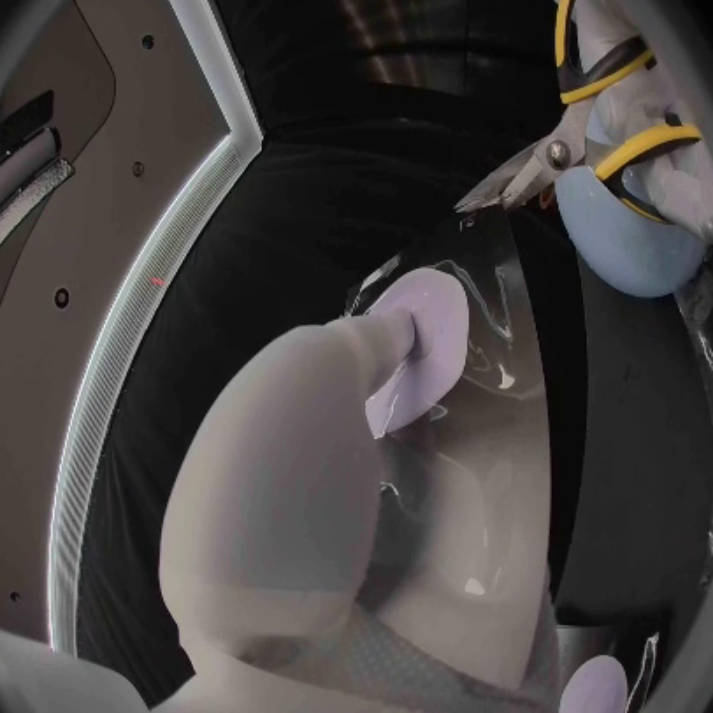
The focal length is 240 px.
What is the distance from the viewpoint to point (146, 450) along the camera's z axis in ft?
2.43

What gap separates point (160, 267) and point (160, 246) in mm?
95

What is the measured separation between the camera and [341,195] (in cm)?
98.8

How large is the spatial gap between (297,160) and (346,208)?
56.1cm

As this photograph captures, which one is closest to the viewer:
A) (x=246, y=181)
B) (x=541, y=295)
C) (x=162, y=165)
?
(x=541, y=295)

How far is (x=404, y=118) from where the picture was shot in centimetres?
101.6

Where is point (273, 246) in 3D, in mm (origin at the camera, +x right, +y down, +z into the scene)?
(-364, -394, 971)

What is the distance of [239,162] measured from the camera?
1.27m

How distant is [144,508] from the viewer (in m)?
0.64

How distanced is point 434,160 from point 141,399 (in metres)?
1.65

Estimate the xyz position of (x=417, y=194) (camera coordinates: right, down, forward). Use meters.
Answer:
(0.256, -0.545, 0.896)

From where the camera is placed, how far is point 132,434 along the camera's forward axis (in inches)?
30.71

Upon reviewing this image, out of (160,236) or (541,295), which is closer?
(541,295)

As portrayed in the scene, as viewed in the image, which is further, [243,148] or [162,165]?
[243,148]

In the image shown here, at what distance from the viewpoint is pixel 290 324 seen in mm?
795

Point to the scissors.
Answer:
(557, 153)

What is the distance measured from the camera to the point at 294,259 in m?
0.91

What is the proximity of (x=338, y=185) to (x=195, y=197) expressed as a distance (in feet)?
2.85
